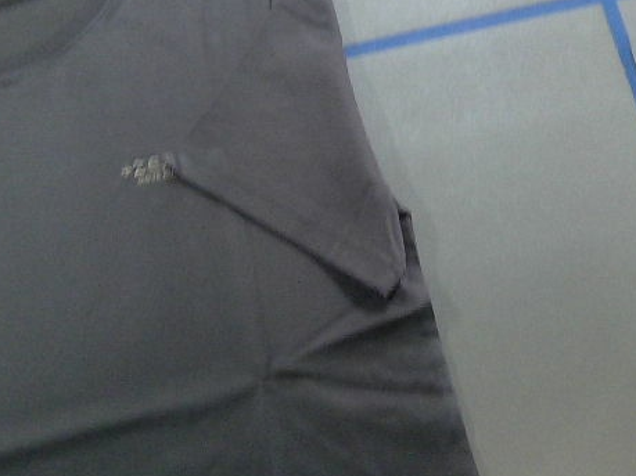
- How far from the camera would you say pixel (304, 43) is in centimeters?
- 44.4 centimeters.
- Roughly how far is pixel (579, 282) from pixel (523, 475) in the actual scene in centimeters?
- 11.4 centimeters.
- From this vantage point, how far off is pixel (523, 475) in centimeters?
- 34.7 centimeters.
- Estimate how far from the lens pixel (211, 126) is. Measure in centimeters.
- 43.5 centimeters.
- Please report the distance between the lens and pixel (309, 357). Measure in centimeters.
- 38.1 centimeters.
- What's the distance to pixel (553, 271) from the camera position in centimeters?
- 37.5 centimeters.
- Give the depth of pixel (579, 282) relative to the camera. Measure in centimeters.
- 37.1 centimeters.
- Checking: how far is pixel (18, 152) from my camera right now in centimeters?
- 45.1 centimeters.
